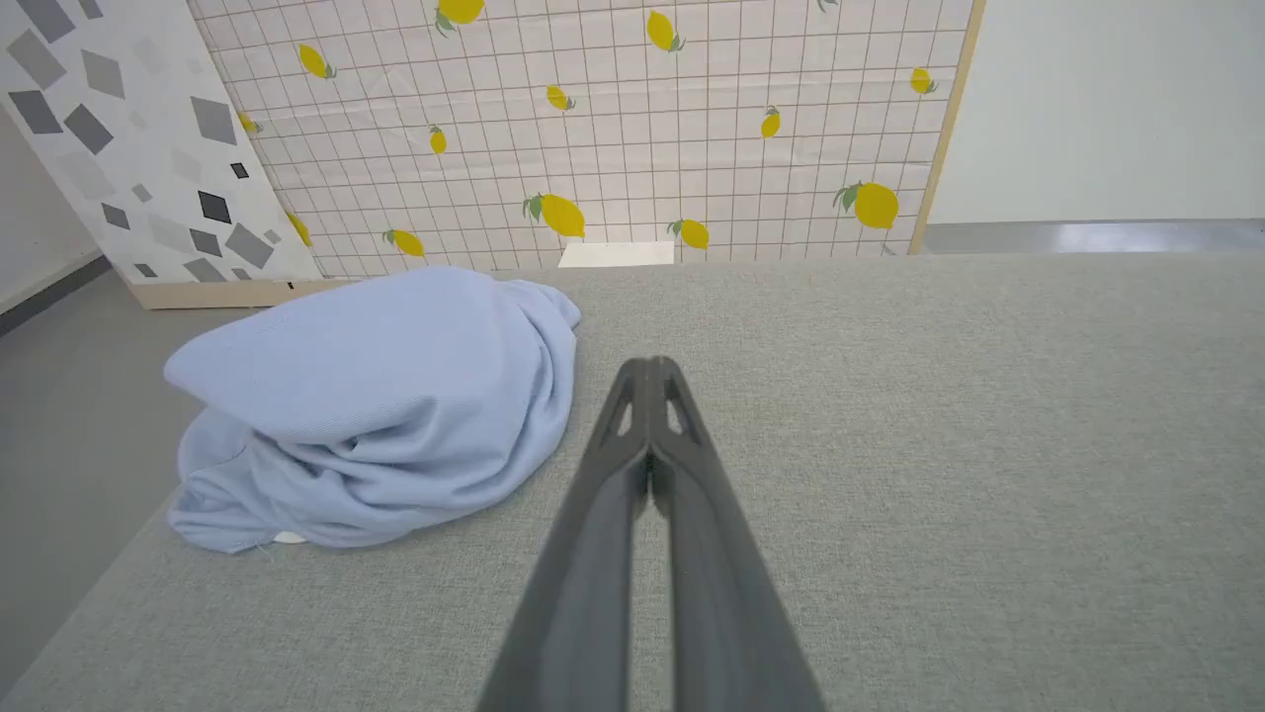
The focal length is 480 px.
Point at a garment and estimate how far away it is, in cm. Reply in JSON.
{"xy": [383, 389], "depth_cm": 22.6}
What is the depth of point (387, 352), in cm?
24.0
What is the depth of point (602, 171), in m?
0.903
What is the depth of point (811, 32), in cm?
74.2
